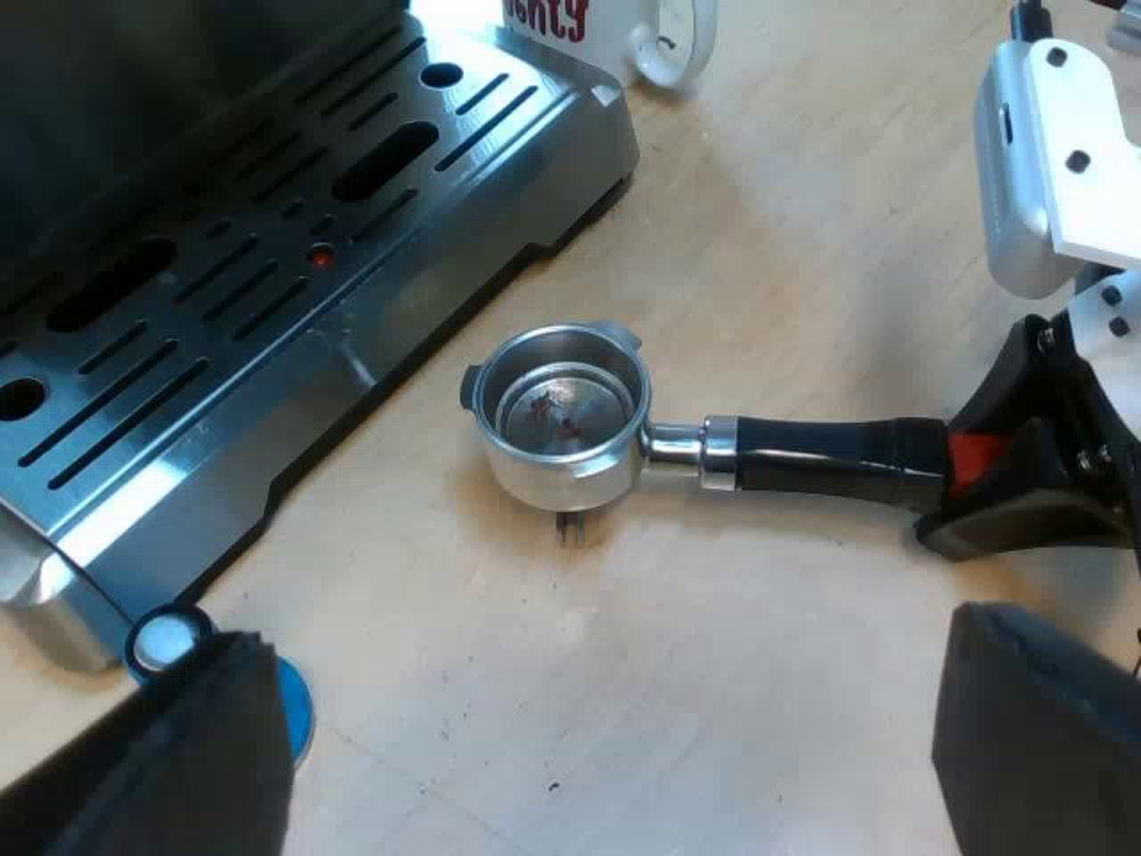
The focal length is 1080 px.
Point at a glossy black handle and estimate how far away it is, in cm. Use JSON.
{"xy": [894, 462], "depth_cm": 36.1}
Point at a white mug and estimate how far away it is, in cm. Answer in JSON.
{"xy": [608, 34], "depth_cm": 52.8}
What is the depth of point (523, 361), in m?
0.373
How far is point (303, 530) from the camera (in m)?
0.405
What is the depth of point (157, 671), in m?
0.297
